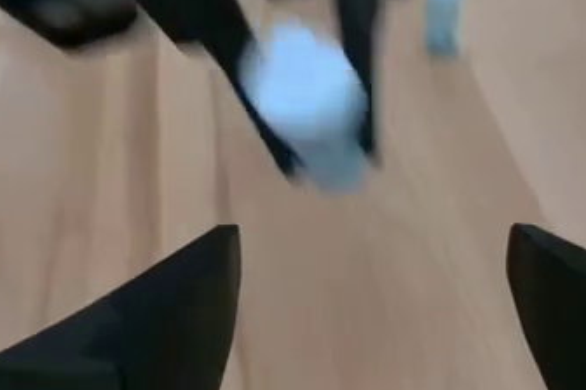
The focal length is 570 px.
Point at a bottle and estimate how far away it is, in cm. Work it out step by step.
Pixel: (302, 84)
Edge pixels: (279, 135), (357, 76)
Span in pixels = √((357 − 279)² + (135 − 76)²) = 98 px
Real span ≈ 2.4 cm
Distance from the camera = focal length × real span ÷ span in pixels = 570 × 2.4 ÷ 98 = 14.0 cm
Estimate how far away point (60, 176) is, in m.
0.406
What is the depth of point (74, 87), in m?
0.464
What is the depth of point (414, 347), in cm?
29.8
